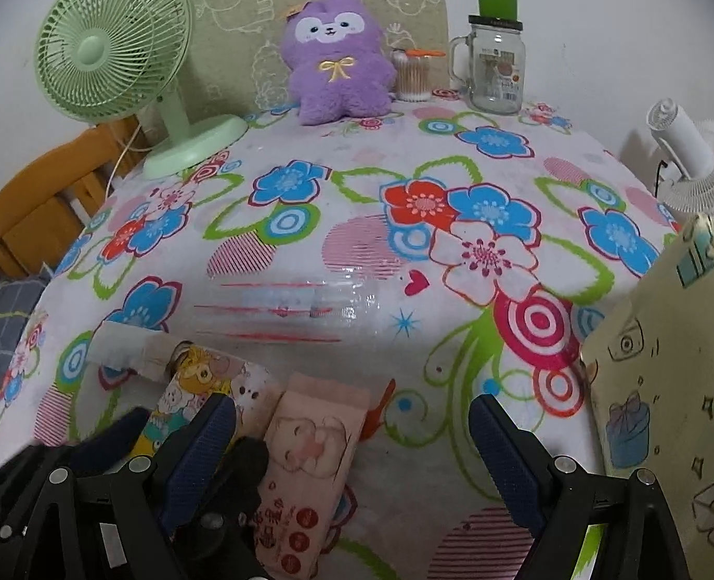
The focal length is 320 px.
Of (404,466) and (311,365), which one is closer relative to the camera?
(404,466)

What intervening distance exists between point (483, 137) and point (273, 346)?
0.306 metres

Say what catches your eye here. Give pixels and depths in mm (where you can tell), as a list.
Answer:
- pink tissue pack (313, 448): 117 mm
- green fan (115, 53)
- purple plush toy (336, 58): 323 mm
- swab jar (414, 77): 383 mm
- yellow cushion (692, 396)
- glass mug (495, 74)

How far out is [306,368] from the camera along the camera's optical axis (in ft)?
0.504

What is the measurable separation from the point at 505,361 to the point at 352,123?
337 mm

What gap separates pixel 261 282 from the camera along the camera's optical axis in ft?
0.647

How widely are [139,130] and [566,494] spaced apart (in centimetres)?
71.0

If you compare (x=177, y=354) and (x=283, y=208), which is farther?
(x=283, y=208)

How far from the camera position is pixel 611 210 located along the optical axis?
21.2 centimetres

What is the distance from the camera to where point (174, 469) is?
0.064 meters

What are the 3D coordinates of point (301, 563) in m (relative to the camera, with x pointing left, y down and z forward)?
(0.021, 0.104, 0.089)

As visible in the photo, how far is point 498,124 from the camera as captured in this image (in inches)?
13.19

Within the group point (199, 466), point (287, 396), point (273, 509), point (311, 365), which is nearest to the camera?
point (199, 466)

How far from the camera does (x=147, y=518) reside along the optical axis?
44 millimetres

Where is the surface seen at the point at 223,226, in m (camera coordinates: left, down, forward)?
(0.110, -0.054, 0.247)

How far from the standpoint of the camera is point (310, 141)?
0.341 meters

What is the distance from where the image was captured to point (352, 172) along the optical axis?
275mm

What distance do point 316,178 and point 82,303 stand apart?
25.1cm
